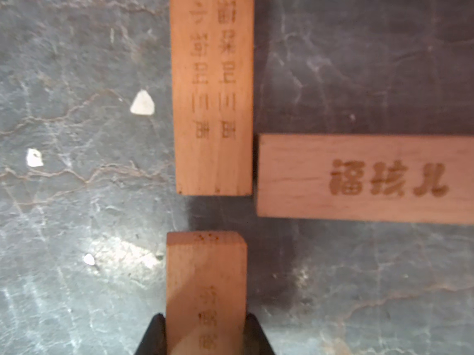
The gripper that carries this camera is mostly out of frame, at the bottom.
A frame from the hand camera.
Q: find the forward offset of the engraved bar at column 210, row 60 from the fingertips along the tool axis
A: roughly 0.026 m
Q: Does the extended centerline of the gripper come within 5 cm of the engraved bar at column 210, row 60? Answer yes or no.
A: no
